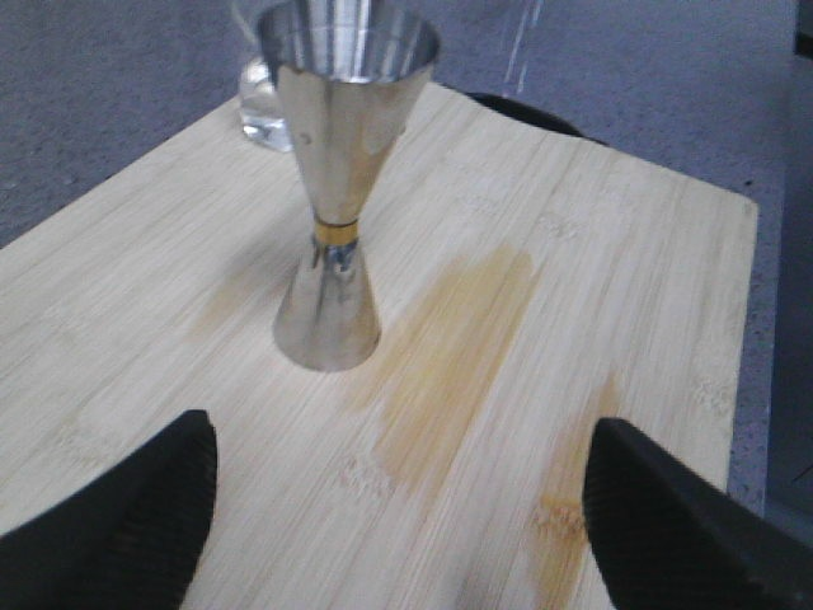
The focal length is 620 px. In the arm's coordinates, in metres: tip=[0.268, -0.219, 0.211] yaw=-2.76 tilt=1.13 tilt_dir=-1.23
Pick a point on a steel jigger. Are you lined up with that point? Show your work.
Steel jigger: at (341, 191)
Going straight down, the gripper lands at: (372, 602)
Offset right in the picture ≈ -0.018 m
Offset up in the picture ≈ 0.087 m
Picture right, in the arm's axes = (cos(yaw), sin(yaw)) = (cos(-2.76), sin(-2.76)) = (-0.928, -0.372)
Picture up, in the arm's axes = (-sin(yaw), cos(yaw)) = (0.372, -0.928)
Move = offset right × picture right + offset up × picture up = -0.018 × (-0.928, -0.372) + 0.087 × (0.372, -0.928) = (0.049, -0.074) m
Target = tip + move = (0.268, -0.219) + (0.049, -0.074) = (0.317, -0.293) m
Length of the move = √(0.049² + (-0.074)²) = 0.089 m
Lined up (within 0.02 m)? 0.089 ≥ 0.02, so no
